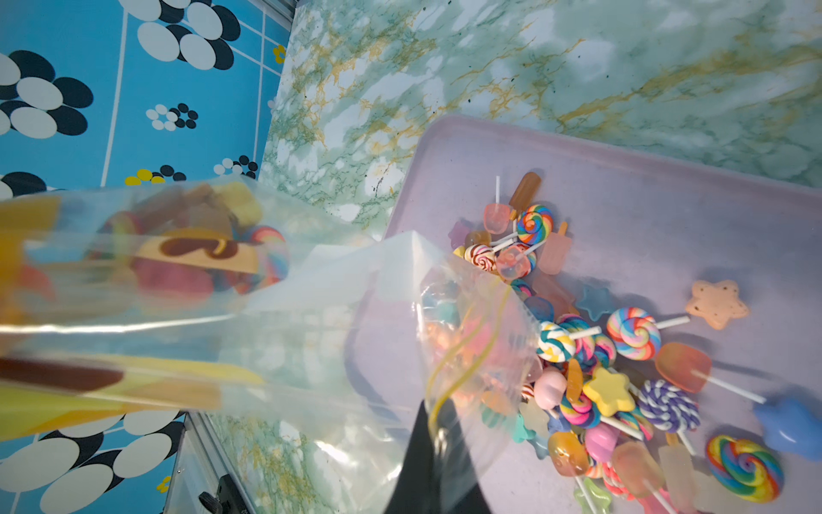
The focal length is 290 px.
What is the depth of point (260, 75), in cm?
54.8
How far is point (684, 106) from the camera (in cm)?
17.5
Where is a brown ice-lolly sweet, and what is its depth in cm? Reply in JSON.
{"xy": [529, 184], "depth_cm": 21.9}
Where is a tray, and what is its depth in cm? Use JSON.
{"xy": [669, 222], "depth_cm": 17.0}
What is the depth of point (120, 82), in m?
0.418
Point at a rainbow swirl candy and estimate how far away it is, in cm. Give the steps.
Pixel: (746, 468)
Endpoints: (731, 491), (757, 444)
Size in the image = √((757 − 731)² + (491 − 444)²) = 54 px
True size ≈ 2.5 cm
Distance = focal length × true size ÷ size in the image = 290 × 2.5 ÷ 54 = 13.4 cm
